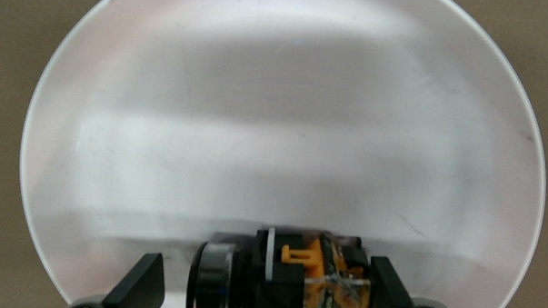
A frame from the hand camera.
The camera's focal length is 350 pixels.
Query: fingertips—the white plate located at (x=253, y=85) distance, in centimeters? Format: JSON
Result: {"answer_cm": 8.6}
